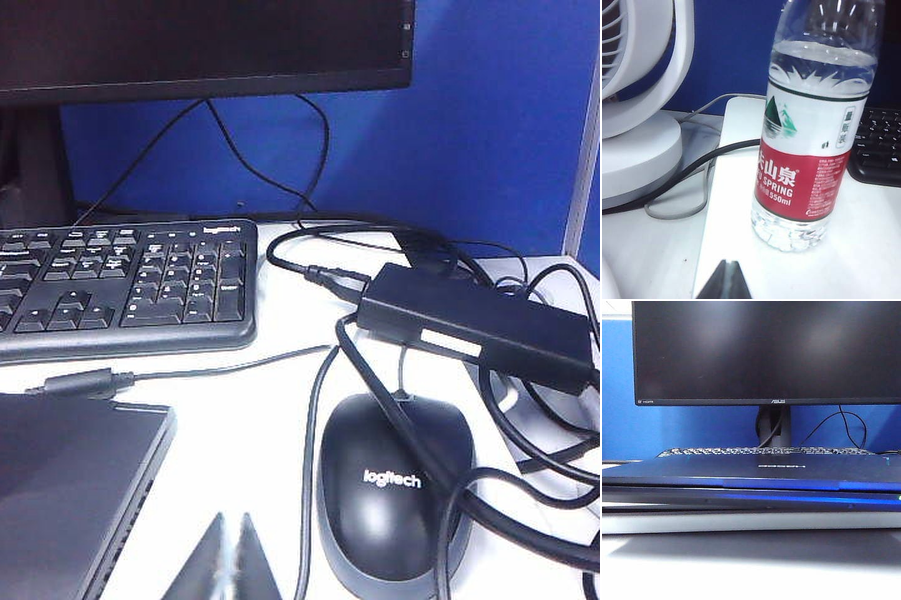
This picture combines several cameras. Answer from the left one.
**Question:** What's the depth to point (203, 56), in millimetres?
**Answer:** 367

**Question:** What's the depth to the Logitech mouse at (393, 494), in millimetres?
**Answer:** 201

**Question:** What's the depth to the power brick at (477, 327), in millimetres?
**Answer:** 324

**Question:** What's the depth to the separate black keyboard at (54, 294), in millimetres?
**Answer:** 377

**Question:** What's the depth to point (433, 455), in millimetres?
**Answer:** 202

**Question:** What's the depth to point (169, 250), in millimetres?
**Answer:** 419

